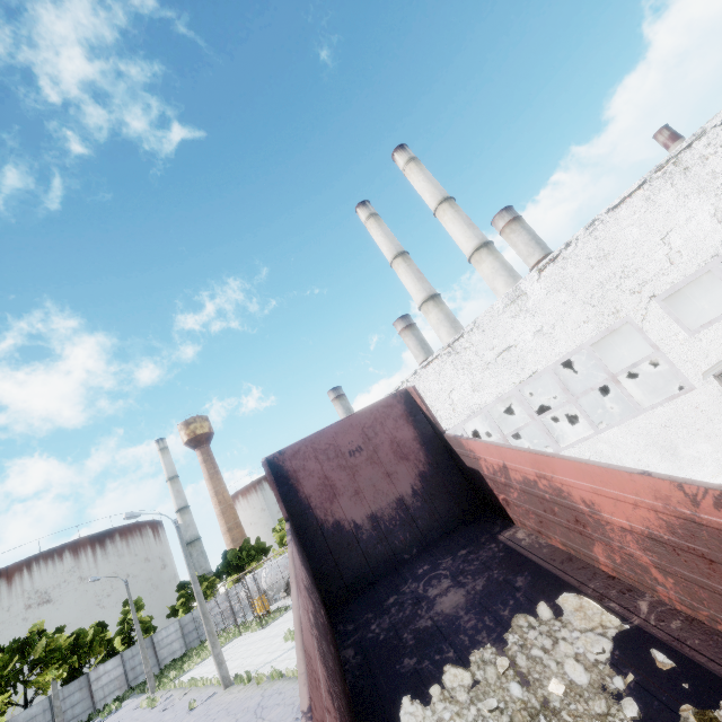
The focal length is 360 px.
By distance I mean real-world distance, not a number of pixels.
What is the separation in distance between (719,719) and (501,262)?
32704 millimetres

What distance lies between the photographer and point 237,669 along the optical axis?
69.2ft

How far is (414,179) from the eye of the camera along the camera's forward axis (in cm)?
3638

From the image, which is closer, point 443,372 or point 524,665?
point 524,665

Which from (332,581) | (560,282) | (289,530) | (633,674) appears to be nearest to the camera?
(633,674)

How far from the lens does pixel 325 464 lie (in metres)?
6.44

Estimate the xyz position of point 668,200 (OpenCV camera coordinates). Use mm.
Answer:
(8017, -4192, 9414)

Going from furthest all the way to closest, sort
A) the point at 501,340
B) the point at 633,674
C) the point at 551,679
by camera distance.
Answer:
the point at 501,340, the point at 551,679, the point at 633,674

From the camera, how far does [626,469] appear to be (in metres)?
3.10

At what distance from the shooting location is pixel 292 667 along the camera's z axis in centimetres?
1557

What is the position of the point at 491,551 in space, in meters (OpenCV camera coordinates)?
(1.82, 2.66, 5.04)

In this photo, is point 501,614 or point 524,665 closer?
point 524,665

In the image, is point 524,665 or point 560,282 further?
point 560,282

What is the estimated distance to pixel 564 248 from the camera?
11.1m

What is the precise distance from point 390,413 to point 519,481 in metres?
2.72

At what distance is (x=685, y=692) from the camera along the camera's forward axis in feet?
8.61

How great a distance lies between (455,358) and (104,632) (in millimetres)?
57101

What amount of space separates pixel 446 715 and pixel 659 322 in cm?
1071

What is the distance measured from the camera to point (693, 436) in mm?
9531

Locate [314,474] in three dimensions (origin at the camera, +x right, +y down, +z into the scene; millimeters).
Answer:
(-823, 1994, 6348)

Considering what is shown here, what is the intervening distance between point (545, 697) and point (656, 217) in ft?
37.1

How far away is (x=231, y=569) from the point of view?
5281 centimetres

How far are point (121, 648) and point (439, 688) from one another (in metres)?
56.3
